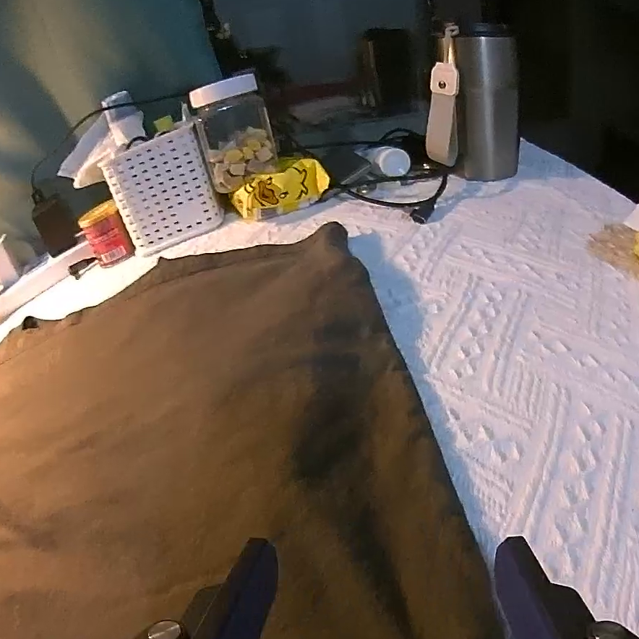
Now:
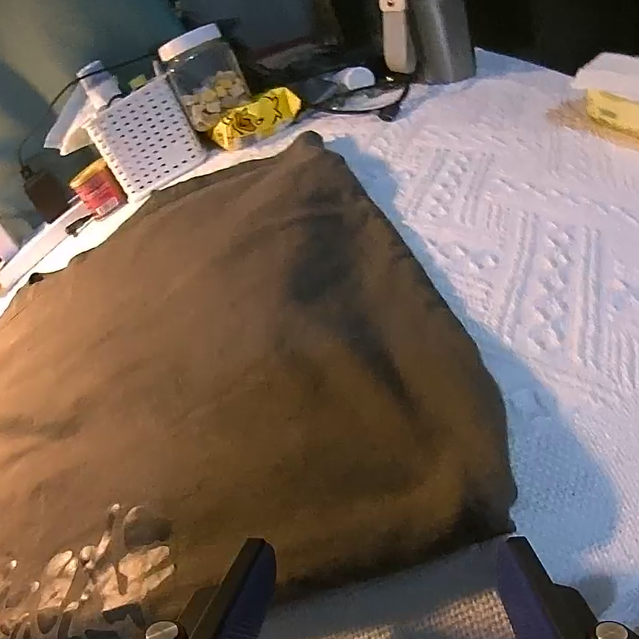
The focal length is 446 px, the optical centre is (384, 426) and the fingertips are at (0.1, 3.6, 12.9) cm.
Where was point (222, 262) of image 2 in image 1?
[221, 391]
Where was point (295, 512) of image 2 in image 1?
out of view
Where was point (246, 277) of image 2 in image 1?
[245, 428]
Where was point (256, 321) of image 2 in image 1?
[250, 498]
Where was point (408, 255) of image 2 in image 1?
[426, 432]
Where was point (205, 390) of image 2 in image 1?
[189, 560]
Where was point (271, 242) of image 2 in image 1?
[277, 383]
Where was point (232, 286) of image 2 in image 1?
[228, 435]
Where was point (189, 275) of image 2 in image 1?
[184, 394]
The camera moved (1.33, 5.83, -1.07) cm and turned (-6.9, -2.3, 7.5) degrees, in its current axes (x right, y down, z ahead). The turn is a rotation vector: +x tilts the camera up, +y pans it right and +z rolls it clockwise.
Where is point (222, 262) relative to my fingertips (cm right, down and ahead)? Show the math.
Same point in image 1: (221, 391)
Lens distortion: too large to triangulate
Estimated depth ≈ 22.5 cm
Right of the camera ≈ -9.0 cm
Down from the camera ≈ -9.1 cm
Offset = (right, down, depth) - fingertips = (-9.0, -9.1, 22.5) - (0.1, 3.6, 12.9) = (-9.1, -12.7, 9.6) cm
Would the fingertips close on that exact spot? no
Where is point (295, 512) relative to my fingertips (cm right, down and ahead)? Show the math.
Same point in image 1: out of view, so can't triangulate
Estimated depth ≈ 14.5 cm
Right of the camera = (x - centre x) · depth / focal length = (295 - 384) · 14.5 / 446 = -2.9 cm
Down from the camera = (y - centre y) · depth / focal length = (512 - 426) · 14.5 / 446 = 2.8 cm
Offset = (right, down, depth) - fingertips = (-2.9, 2.8, 14.5) - (0.1, 3.6, 12.9) = (-3.0, -0.8, 1.6) cm
Would the fingertips close on that exact spot? no
